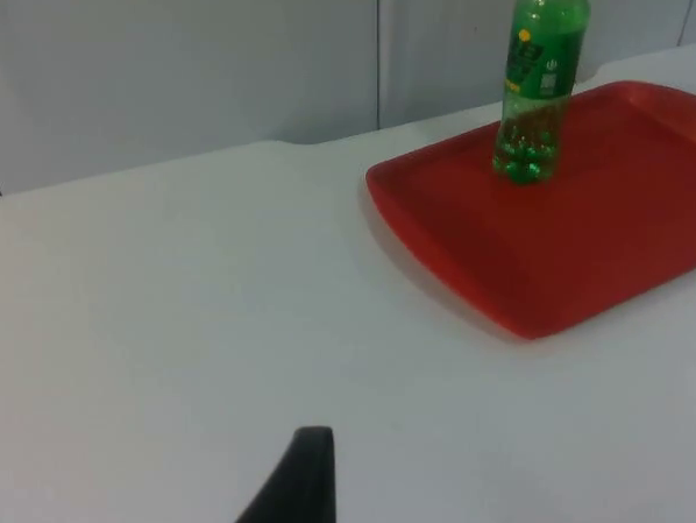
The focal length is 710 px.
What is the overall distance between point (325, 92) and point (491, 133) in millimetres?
178

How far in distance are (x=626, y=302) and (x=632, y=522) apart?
0.193 m

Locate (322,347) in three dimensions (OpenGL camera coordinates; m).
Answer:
(-0.019, -0.066, -0.547)

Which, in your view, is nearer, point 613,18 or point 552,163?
point 552,163

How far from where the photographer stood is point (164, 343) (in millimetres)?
556

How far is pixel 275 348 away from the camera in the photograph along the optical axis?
549 millimetres

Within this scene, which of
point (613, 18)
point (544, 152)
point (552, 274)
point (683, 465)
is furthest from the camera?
point (613, 18)

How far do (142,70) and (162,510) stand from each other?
401 millimetres

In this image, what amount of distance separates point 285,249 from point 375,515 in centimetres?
26.3

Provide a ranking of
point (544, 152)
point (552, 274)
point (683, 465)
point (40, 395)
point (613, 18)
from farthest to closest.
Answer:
point (613, 18), point (544, 152), point (552, 274), point (40, 395), point (683, 465)

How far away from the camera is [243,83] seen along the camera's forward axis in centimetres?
71.1

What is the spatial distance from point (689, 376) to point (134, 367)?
40.8cm

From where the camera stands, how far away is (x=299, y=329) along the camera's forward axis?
0.562 metres

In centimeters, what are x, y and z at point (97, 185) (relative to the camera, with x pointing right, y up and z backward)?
(-24.7, 7.4, -71.1)

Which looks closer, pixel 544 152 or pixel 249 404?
pixel 249 404

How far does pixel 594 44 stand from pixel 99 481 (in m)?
0.705

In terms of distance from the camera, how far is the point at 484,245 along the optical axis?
623 mm

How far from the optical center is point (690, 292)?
0.579 m

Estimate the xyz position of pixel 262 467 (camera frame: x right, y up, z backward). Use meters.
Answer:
(-0.057, -0.137, -0.473)

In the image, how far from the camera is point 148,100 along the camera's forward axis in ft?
2.255

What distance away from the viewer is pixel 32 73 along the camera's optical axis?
63.2 cm

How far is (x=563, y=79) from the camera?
0.607m

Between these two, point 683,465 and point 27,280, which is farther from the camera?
point 27,280
